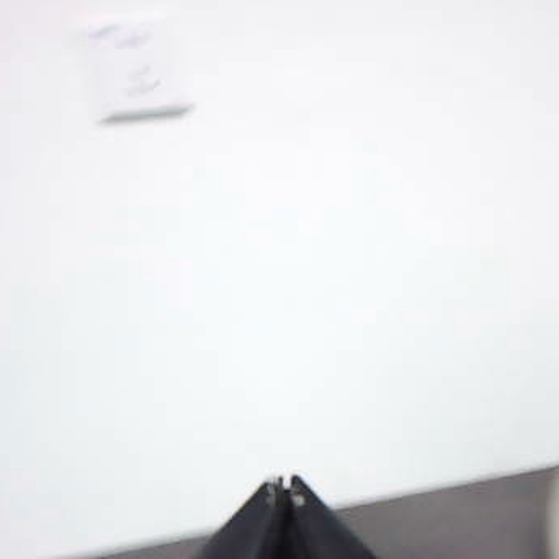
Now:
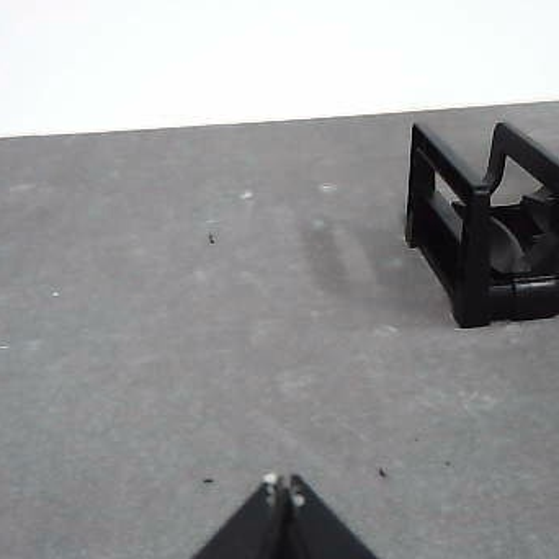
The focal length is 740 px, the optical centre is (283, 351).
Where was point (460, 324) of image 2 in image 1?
out of view
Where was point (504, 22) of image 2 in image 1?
[386, 431]
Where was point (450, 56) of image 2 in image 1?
[347, 461]
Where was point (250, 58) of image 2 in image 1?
[179, 487]
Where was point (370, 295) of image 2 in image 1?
out of view
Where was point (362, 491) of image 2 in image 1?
out of view
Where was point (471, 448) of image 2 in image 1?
out of view
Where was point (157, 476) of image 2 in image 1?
out of view
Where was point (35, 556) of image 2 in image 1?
out of view
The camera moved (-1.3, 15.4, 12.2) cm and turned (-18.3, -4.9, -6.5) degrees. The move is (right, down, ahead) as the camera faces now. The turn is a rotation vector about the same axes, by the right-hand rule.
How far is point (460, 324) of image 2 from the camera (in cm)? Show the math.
Match in image 1: out of view, so can't triangulate
Estimated depth ≈ 40.2 cm
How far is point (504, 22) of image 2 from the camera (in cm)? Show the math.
Match in image 1: (386, 431)
Lens distortion: small
Corrected for the turn = (386, 431) rotated by (18.3, 4.9, 6.5) degrees = (457, 207)
Disparity in y = 207 - 22 = 185 px
Pixels from centre = 207 - 351 = -144 px
Depth = (focal length × move down - pixels from centre × move ahead) / disparity = (740 × 15.4 - (-144) × 12.2) / 185 = (11396 - (-1756.8)) / 185 = 13152.8 / 185 = 71.1 cm
